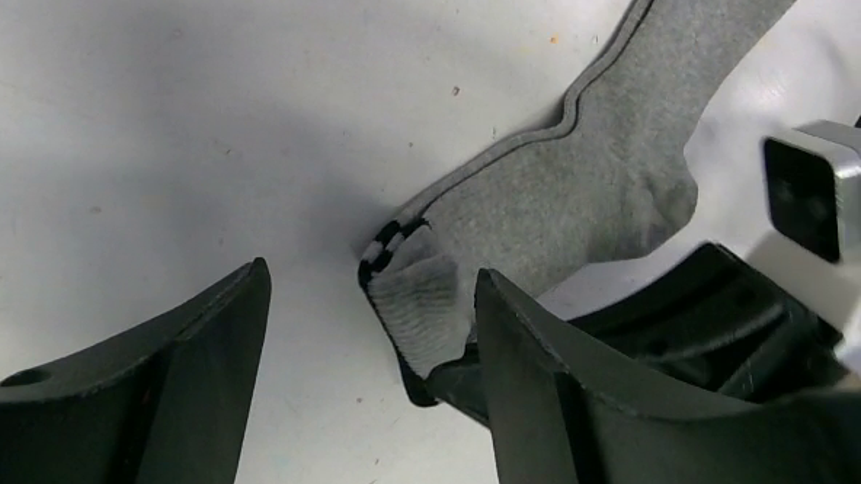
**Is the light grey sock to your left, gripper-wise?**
No

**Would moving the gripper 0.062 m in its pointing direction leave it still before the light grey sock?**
Yes

